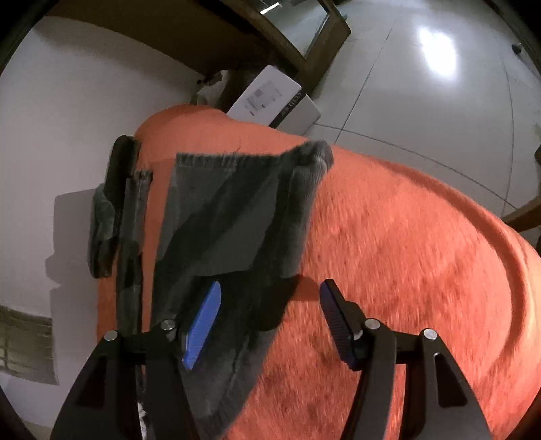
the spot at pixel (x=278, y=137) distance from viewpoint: 25 cm
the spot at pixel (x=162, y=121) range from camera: 54 cm
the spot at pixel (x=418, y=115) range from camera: 49 cm
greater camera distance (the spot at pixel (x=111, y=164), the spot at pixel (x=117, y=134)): the spot at pixel (x=117, y=134)
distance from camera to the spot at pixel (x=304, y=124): 76 cm
